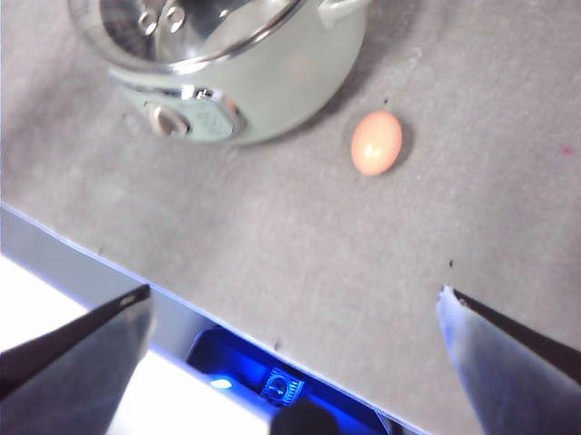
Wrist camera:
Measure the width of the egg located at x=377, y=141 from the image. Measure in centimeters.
4
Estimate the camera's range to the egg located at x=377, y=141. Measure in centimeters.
35
